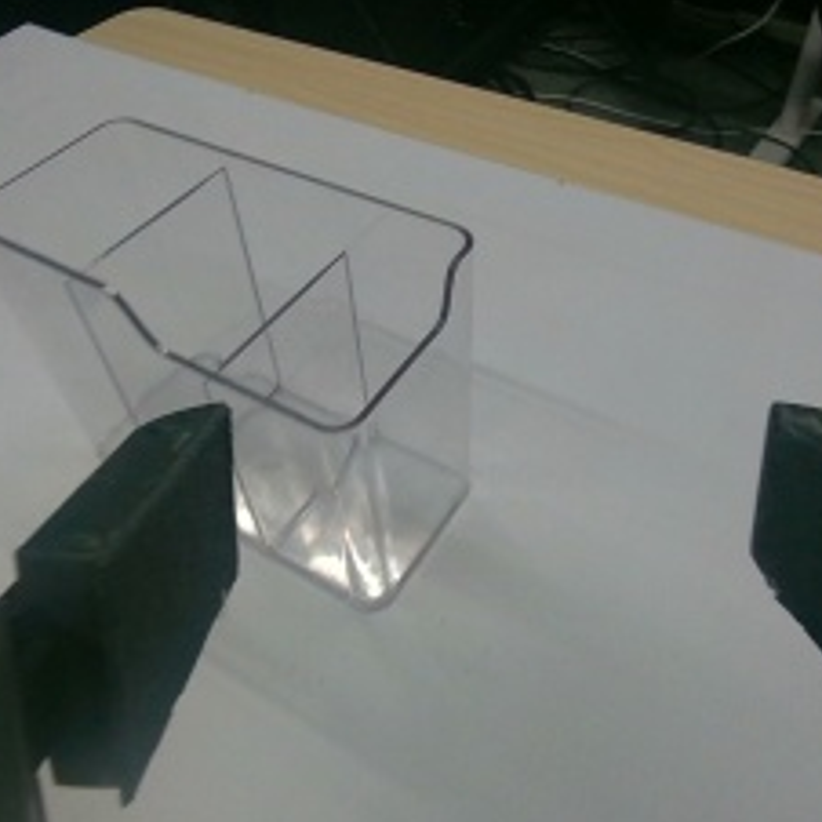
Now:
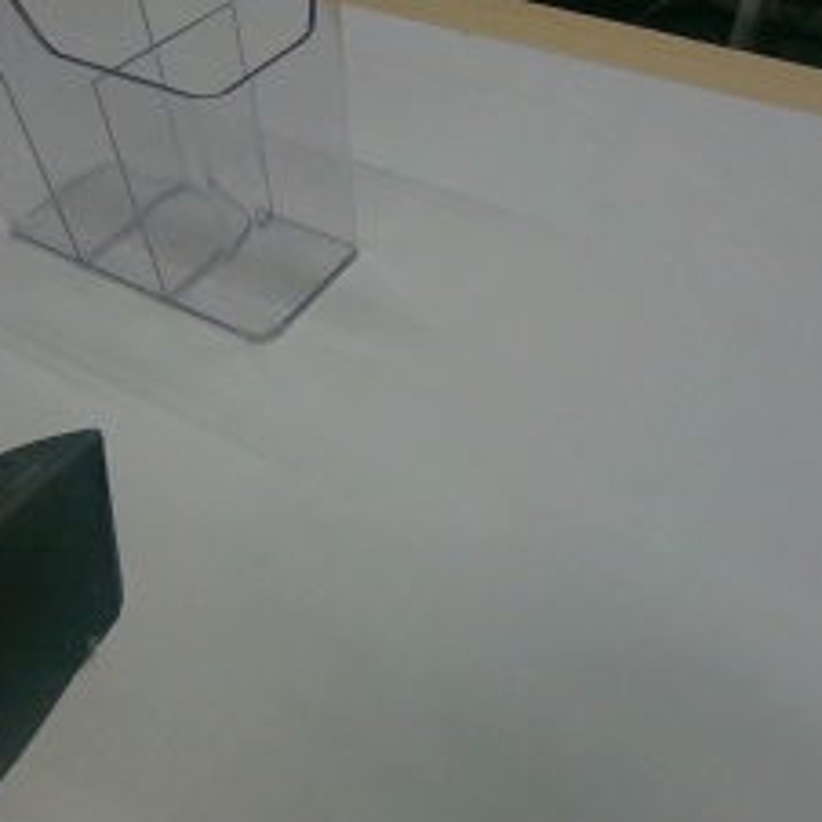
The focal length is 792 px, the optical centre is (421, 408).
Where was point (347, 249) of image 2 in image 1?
[459, 482]
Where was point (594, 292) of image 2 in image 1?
[734, 542]
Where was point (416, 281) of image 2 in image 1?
[535, 525]
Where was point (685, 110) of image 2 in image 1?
[811, 287]
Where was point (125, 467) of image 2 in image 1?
[234, 784]
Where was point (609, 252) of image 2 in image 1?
[745, 484]
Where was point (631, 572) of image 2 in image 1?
out of view
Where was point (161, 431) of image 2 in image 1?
[271, 733]
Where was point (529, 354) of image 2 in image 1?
[668, 630]
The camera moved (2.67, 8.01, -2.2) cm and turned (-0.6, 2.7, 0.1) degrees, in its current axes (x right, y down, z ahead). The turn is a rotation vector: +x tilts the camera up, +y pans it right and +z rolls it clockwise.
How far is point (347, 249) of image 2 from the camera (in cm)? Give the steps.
Same point in image 1: (459, 482)
Lens distortion: small
Without the rotation = (459, 482) rotated by (0.6, -2.7, -0.1) degrees = (422, 474)
Disparity in y = 474 − 249 = 225 px
Pixels from centre = 474 − 408 = 66 px
Depth = (focal length × move down − pixels from centre × move ahead) ÷ disparity = (792 × 8.01 − 66 × (-2.2)) ÷ 225 = (6343.92 − (-145.2)) ÷ 225 = 6489.12 ÷ 225 = 28.8 cm
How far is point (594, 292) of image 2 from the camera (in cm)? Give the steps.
Same point in image 1: (734, 542)
Lens distortion: small
Without the rotation = (734, 542) rotated by (0.6, -2.7, -0.1) degrees = (691, 531)
Disparity in y = 531 − 292 = 239 px
Pixels from centre = 531 − 408 = 123 px
Depth = (focal length × move down − pixels from centre × move ahead) ÷ disparity = (792 × 8.01 − 123 × (-2.2)) ÷ 239 = (6343.92 − (-270.6)) ÷ 239 = 6614.52 ÷ 239 = 27.7 cm
